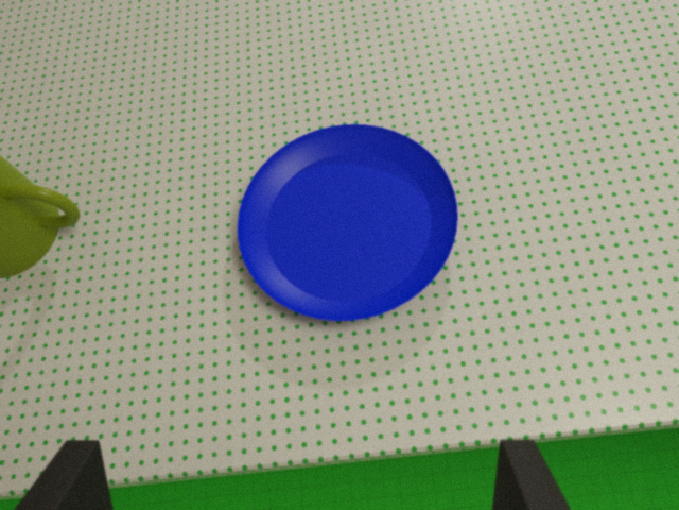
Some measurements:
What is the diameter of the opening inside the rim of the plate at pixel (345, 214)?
Approximately 15.6 centimetres
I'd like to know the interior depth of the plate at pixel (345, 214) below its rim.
Approximately 1.3 centimetres
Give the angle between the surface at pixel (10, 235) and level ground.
Approximately 90 degrees
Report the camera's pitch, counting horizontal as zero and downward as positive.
Approximately 65 degrees
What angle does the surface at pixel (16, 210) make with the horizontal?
Approximately 90 degrees
